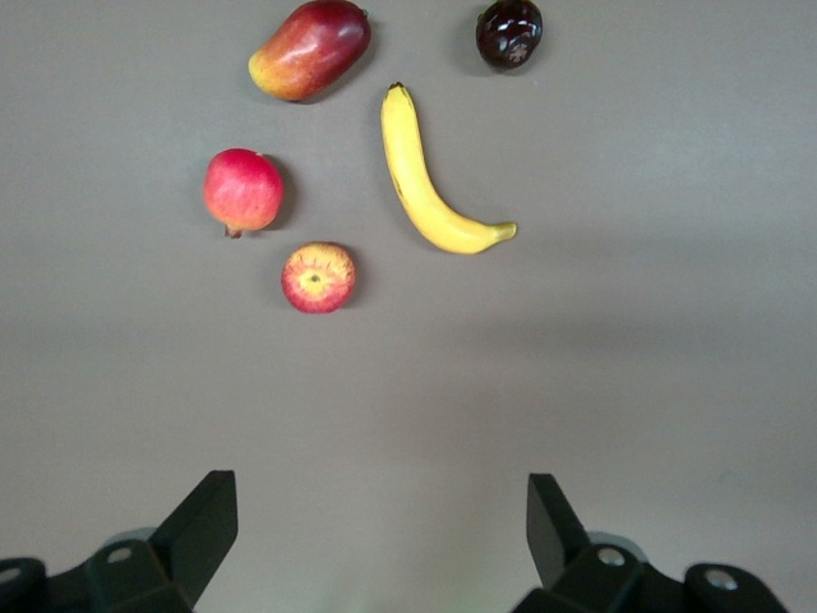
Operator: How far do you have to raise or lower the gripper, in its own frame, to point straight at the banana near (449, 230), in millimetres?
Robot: The TCP, moving up or down in the tool frame to center on the banana near (449, 230), needs to go 114 millimetres up.
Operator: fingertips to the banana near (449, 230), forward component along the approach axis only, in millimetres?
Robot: The axial distance from the jaws to the banana near (449, 230) is 344 millimetres.
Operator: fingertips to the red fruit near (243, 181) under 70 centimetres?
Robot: yes
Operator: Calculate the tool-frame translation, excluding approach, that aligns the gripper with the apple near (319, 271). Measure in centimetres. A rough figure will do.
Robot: In gripper coordinates, pointing the fingers straight at the apple near (319, 271) calls for a shift of 8 centimetres left and 7 centimetres up.
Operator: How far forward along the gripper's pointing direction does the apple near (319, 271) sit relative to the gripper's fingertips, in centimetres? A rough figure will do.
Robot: The forward distance from the fingertips along the approach axis to the apple near (319, 271) is 33 centimetres.
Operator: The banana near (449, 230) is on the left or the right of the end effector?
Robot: With respect to the fingers, the banana near (449, 230) is located on the right.
